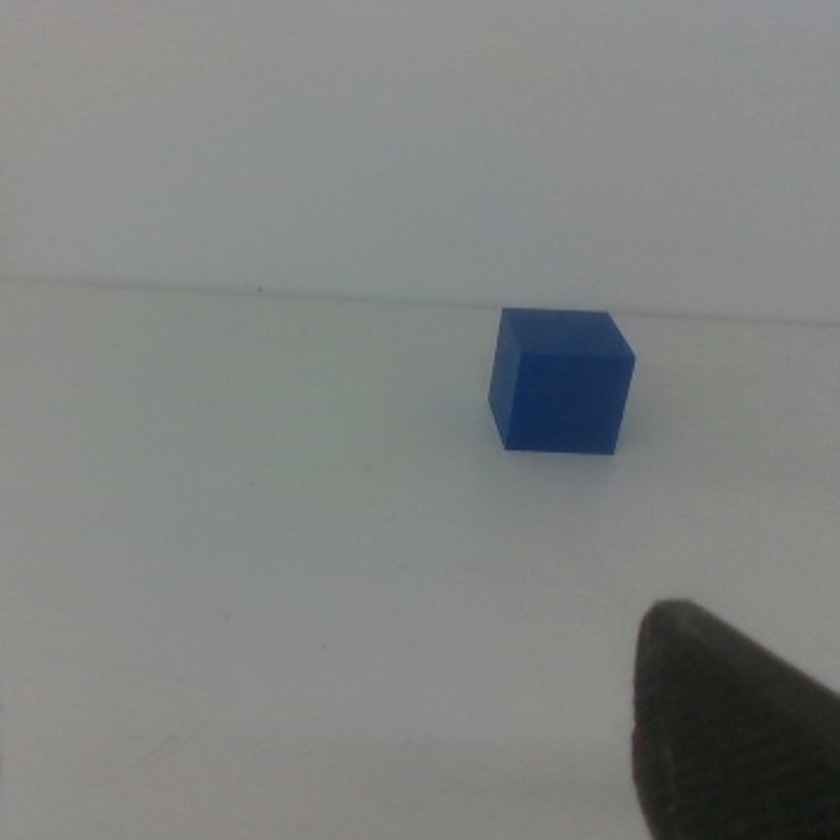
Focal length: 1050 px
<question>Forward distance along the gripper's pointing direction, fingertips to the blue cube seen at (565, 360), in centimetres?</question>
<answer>Approximately 34 centimetres.</answer>
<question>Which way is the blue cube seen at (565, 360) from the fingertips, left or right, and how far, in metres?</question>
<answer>Right 0.12 metres.</answer>
